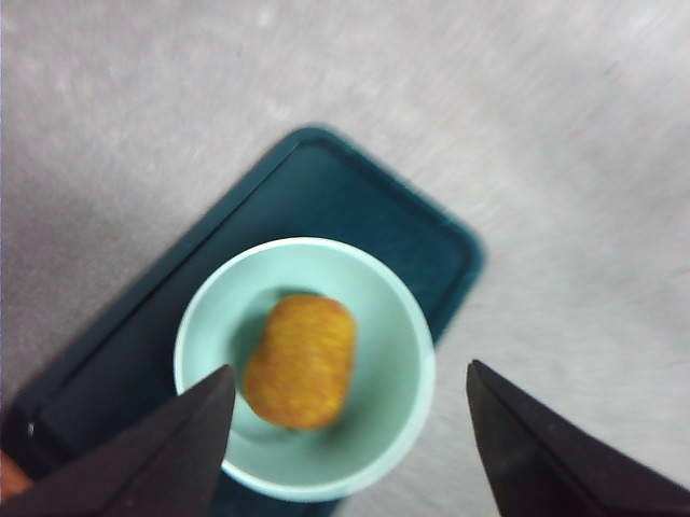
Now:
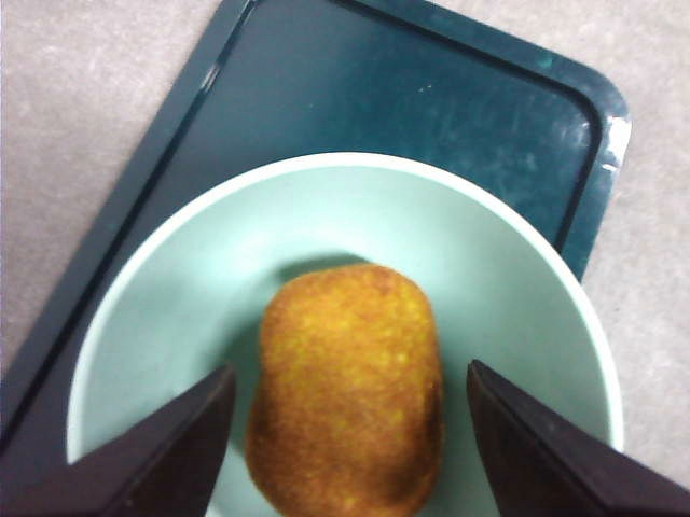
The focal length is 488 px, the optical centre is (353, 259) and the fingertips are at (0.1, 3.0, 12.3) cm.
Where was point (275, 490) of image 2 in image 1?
[257, 391]
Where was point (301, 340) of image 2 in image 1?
[289, 323]
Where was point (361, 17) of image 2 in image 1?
[355, 173]
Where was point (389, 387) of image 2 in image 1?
[327, 354]
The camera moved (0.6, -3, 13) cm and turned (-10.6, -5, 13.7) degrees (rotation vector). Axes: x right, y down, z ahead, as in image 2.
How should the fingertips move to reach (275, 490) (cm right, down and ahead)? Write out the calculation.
Same point in image 1: (257, 391)
Lens distortion: small
Corrected for the turn = (257, 391) rotated by (10.6, 5, -13.7) degrees = (325, 311)
Shift in y = 311 − 490 = -179 px
Pixels from centre = 311 − 259 = 52 px
Depth = (focal length × move down − pixels from centre × move ahead) ÷ shift = (488 × (-3) − 52 × 13) ÷ (-179) = (-1464 − 676) ÷ (-179) = -2140 ÷ (-179) = 12.0 cm
Right of the camera = (x − centre x) × depth ÷ focal length = (275 − 353) × 12.0 ÷ 488 = -1.9 cm
Down from the camera = (y − centre y) × depth ÷ focal length = (490 − 259) × 12.0 ÷ 488 = 5.7 cm
Offset = (right, down, depth) − fingertips = (-1.9, 5.7, 12.0) − (0.1, 3.0, 12.3) = (-2.0, 2.7, -0.3) cm
Would closing now pinch that exact spot? no
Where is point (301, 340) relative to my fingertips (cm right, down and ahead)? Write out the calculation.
Same point in image 1: (289, 323)
Lens distortion: small
Corrected for the turn = (289, 323) rotated by (10.6, 5, -13.7) degrees = (338, 241)
Shift in y = 241 − 340 = -99 px
Pixels from centre = 241 − 259 = -18 px
Depth = (focal length × move down − pixels from centre × move ahead) ÷ shift = (488 × (-3) − (-18) × 13) ÷ (-99) = (-1464 − (-234)) ÷ (-99) = -1230 ÷ (-99) = 12.4 cm
Right of the camera = (x − centre x) × depth ÷ focal length = (301 − 353) × 12.4 ÷ 488 = -1.3 cm
Down from the camera = (y − centre y) × depth ÷ focal length = (340 − 259) × 12.4 ÷ 488 = 2.1 cm
Offset = (right, down, depth) − fingertips = (-1.3, 2.1, 12.4) − (0.1, 3.0, 12.3) = (-1.4, -0.9, 0.1) cm
Would closing now pinch that exact spot? yes
